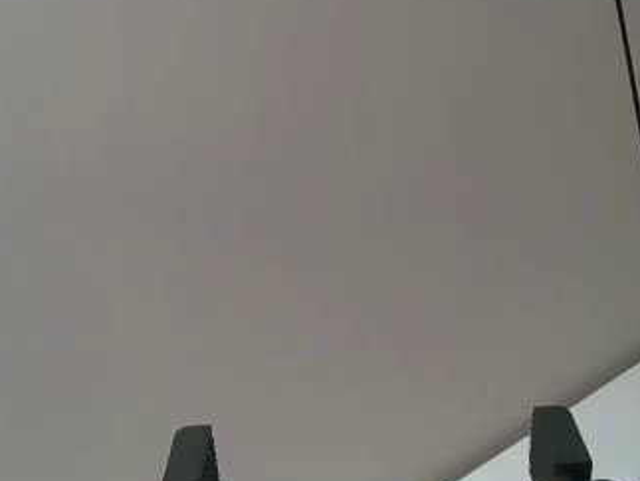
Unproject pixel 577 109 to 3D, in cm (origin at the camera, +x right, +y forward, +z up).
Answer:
(16.1, 48.3, 8.2)

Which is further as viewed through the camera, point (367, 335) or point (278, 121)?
point (367, 335)

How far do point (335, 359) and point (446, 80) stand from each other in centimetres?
16.8

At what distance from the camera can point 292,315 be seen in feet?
1.372

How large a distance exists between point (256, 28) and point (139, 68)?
6.1 cm

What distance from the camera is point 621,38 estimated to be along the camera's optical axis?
1.601ft

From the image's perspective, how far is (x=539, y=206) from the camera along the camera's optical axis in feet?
1.587

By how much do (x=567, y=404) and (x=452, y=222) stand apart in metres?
0.164

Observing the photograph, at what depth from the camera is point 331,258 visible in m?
0.423

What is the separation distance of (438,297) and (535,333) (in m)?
0.085

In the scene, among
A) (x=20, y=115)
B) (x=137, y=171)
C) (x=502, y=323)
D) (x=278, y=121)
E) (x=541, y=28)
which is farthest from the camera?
(x=502, y=323)

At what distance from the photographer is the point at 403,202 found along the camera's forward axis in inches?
17.19

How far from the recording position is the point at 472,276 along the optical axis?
470mm

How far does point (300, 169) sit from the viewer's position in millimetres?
403

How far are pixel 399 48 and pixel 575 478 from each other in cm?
29.4

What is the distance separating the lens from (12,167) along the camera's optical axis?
0.338 meters

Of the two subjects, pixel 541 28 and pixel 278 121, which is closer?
pixel 278 121

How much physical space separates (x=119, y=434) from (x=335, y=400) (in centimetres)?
12.0

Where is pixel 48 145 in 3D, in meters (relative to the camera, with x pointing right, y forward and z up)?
(-0.120, 0.343, 0.042)

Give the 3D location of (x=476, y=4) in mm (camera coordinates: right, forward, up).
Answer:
(88, 432, 133)

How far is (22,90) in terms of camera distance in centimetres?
33.3

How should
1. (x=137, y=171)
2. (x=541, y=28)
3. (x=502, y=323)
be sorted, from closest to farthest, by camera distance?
(x=137, y=171) < (x=541, y=28) < (x=502, y=323)

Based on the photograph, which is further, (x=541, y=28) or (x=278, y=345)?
(x=541, y=28)
